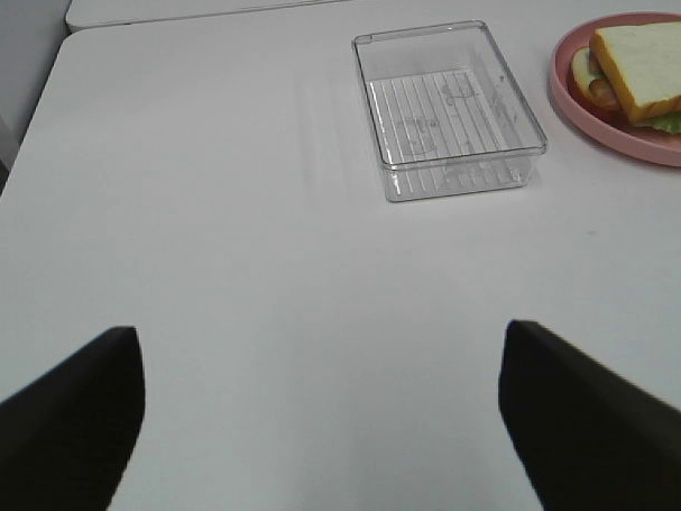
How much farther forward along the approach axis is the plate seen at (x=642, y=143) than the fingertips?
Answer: 35.2 cm
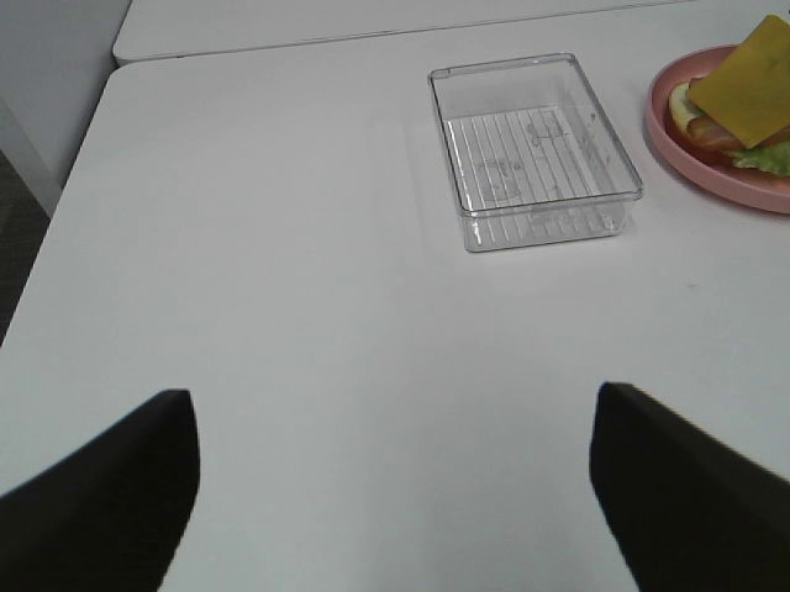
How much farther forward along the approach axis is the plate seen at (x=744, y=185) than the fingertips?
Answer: 35.4 cm
